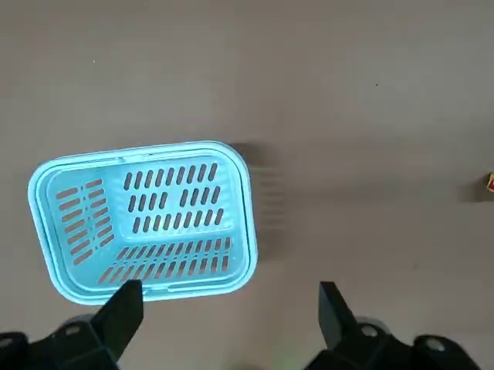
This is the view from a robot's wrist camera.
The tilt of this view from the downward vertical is 12 degrees.
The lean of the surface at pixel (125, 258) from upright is 4 degrees.
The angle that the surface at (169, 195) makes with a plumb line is 86 degrees.
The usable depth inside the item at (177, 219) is 17.8cm.
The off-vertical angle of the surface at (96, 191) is 6 degrees.
